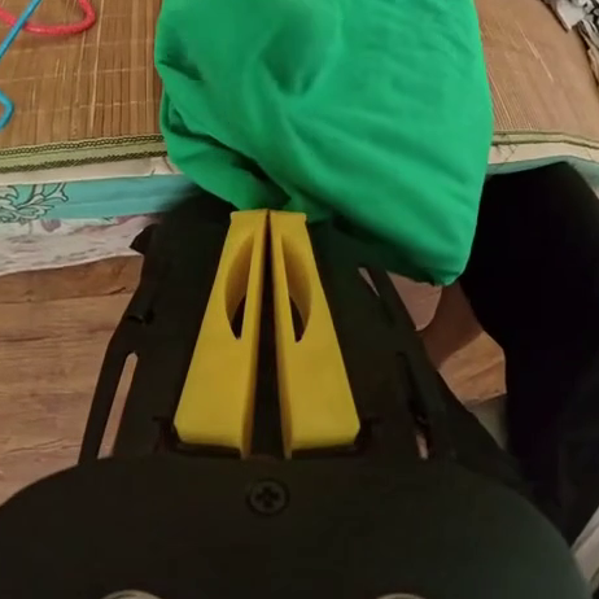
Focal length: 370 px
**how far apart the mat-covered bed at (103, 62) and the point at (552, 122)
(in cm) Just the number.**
51.3

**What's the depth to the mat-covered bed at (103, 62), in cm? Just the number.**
19.9

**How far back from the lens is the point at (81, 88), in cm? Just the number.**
19.4

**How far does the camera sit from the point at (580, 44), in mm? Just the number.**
509

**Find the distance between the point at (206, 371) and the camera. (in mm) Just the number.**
76

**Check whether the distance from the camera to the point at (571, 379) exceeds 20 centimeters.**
yes

